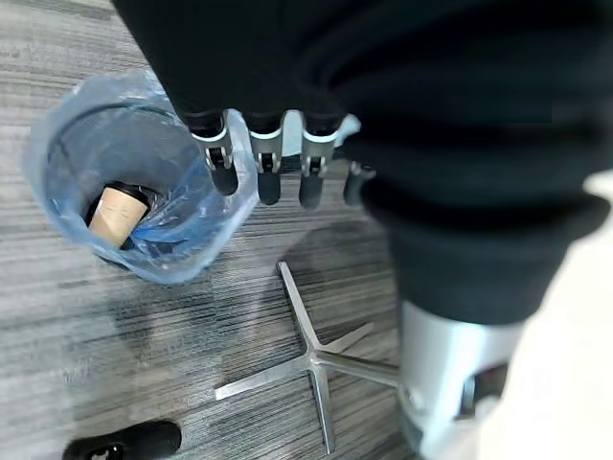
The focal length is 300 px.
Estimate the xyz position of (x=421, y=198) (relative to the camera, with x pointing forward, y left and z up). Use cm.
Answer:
(5.7, -2.1, 0.9)

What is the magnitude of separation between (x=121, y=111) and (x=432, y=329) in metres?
0.430

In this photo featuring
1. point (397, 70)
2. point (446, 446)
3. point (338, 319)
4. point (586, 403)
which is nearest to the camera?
point (397, 70)

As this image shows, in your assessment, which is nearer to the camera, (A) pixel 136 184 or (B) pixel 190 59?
(B) pixel 190 59

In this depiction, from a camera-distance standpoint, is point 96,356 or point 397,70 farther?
point 96,356

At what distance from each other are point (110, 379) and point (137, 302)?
0.425ft

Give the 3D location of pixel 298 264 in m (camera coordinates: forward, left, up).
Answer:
(0.705, 0.034, -0.042)

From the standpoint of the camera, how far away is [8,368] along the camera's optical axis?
440mm

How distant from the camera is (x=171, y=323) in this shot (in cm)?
55.2

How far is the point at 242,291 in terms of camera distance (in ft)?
2.048

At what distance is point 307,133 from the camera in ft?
0.419

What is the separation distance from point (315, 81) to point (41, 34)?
708mm

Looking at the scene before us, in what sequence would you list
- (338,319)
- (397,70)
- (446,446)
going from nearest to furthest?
1. (397,70)
2. (446,446)
3. (338,319)

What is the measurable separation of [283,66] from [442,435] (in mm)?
102

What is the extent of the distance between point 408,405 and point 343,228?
72.2 centimetres

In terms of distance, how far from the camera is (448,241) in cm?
5.4

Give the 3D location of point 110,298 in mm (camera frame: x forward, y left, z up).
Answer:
(512, 344, -87)

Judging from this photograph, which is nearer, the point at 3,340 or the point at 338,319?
the point at 3,340

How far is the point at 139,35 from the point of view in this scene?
0.066 meters

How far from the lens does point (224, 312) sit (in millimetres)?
600

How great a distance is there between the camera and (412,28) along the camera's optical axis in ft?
0.147

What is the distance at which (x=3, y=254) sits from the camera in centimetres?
45.1

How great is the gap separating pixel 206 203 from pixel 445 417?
47.3 centimetres
